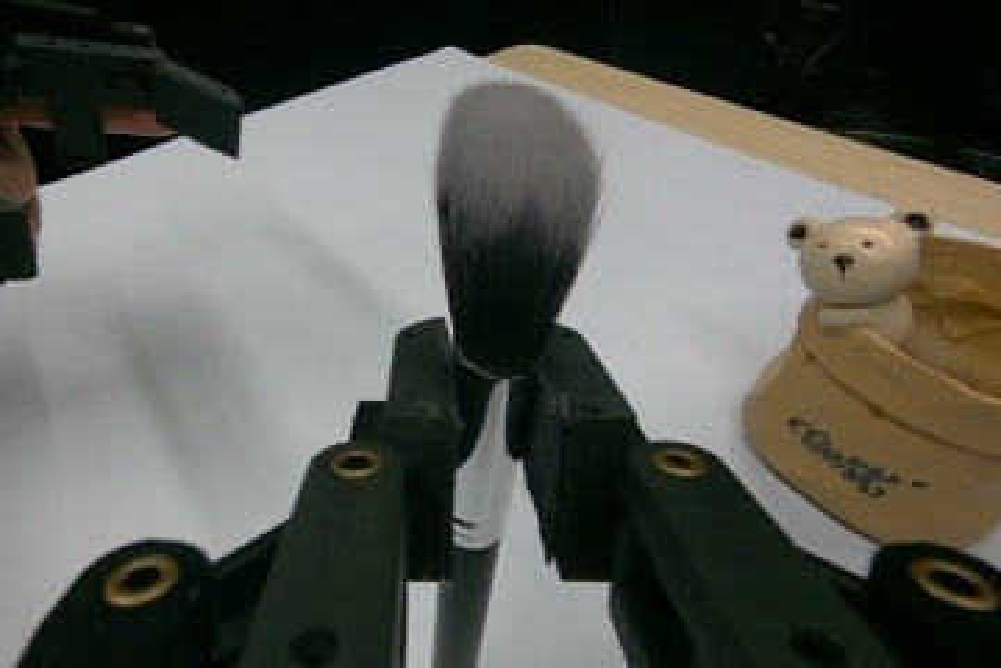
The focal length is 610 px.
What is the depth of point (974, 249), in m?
0.185
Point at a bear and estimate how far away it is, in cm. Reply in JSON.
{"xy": [857, 251], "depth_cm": 15.8}
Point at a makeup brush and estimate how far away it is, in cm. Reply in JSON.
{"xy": [518, 173], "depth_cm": 6.6}
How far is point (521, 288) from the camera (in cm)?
7.1
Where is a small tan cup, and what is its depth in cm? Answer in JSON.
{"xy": [882, 424], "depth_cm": 17.0}
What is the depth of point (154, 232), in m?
0.409
